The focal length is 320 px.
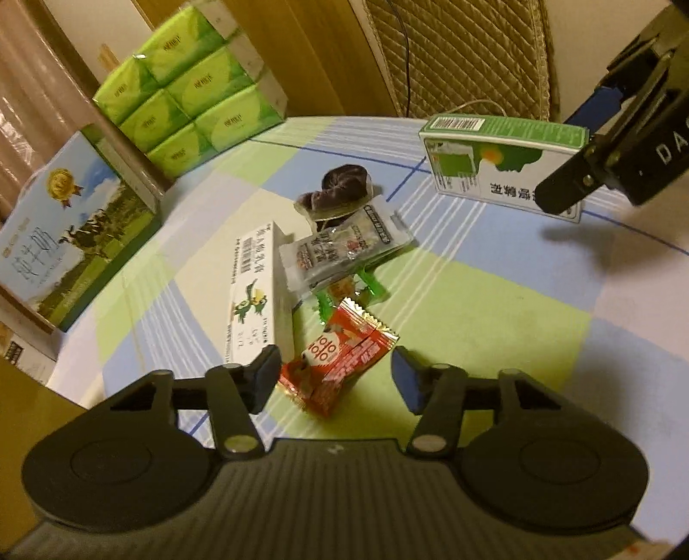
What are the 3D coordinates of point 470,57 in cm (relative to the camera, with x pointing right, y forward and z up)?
(29.2, 53.7, 46.6)

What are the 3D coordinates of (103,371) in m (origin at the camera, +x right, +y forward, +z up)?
(-0.267, 0.287, -0.113)

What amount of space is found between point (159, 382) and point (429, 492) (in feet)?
0.26

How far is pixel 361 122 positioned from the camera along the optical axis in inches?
14.42

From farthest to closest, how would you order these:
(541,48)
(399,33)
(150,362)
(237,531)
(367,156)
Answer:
(399,33) → (541,48) → (367,156) → (150,362) → (237,531)

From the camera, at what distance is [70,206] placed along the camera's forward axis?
332mm

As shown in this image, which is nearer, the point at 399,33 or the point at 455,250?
the point at 455,250

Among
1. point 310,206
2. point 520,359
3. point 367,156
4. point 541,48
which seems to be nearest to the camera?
point 520,359

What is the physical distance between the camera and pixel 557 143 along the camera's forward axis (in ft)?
0.46

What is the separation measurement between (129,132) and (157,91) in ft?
0.36

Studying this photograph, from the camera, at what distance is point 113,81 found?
36.5 centimetres

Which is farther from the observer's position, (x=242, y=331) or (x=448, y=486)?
(x=242, y=331)

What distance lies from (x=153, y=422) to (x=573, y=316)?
18.9 centimetres

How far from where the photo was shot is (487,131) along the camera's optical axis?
174 millimetres

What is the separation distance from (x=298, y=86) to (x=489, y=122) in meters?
0.60

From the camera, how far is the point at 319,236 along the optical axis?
0.23 m

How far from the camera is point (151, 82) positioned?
0.38m

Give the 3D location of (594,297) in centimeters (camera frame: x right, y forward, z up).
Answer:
(14.5, 13.7, -1.4)

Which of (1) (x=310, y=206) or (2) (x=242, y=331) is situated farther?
(1) (x=310, y=206)

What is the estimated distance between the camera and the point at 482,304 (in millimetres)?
170

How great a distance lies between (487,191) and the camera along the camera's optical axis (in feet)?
0.68

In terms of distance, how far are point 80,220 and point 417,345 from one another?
1.527ft

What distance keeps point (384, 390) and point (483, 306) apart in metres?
0.07
